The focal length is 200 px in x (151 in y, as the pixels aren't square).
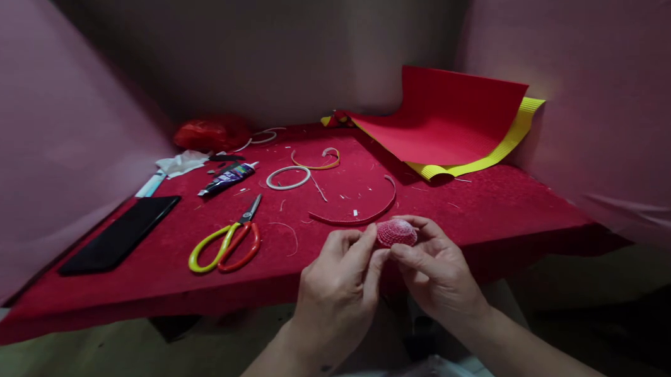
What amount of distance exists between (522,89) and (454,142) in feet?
0.562

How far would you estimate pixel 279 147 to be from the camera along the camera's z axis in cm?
54.7

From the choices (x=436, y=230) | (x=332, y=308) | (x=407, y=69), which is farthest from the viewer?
(x=407, y=69)

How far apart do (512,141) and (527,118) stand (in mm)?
58

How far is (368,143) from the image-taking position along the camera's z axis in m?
0.498

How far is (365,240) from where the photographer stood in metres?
0.195

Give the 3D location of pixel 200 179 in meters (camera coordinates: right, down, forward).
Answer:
(-0.288, -0.029, 0.489)

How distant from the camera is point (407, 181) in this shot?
0.360 m

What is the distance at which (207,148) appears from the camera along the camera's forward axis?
22.28 inches

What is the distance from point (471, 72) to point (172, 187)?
733 millimetres

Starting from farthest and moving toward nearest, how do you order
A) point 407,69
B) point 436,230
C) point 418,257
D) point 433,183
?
point 407,69
point 433,183
point 436,230
point 418,257

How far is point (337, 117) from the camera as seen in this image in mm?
606

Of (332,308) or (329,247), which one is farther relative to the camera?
(329,247)

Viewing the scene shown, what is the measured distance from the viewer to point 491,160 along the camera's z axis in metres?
0.346

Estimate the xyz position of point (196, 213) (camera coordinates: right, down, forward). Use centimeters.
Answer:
(-23.8, 5.5, 40.3)

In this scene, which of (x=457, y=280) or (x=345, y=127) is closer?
(x=457, y=280)

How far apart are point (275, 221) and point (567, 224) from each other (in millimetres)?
431

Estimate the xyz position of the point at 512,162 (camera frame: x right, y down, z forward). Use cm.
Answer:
(34.2, -6.6, 33.4)

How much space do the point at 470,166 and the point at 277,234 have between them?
37.9 centimetres

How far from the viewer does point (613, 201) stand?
208 mm

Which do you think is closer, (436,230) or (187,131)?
(436,230)

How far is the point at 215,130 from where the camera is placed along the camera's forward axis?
0.535 meters

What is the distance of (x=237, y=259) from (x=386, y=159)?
0.344 m
